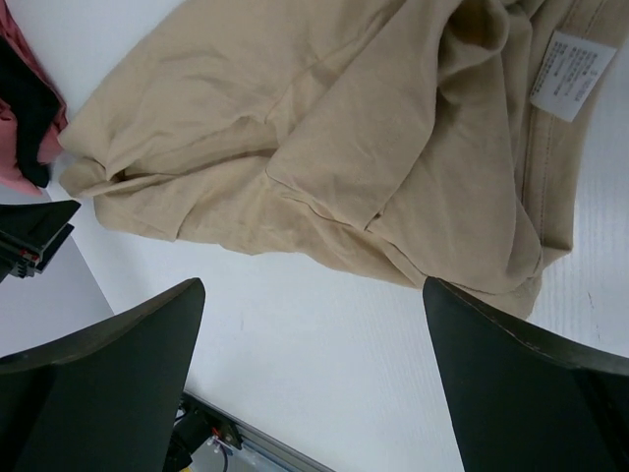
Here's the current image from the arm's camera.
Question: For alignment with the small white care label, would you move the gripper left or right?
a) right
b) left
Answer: a

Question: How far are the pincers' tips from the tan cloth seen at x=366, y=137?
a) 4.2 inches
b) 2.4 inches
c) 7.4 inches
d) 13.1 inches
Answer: a

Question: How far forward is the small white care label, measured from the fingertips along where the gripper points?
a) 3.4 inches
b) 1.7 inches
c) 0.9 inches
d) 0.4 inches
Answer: a

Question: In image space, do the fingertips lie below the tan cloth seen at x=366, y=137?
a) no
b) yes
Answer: b

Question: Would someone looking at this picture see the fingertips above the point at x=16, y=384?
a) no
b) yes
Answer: b

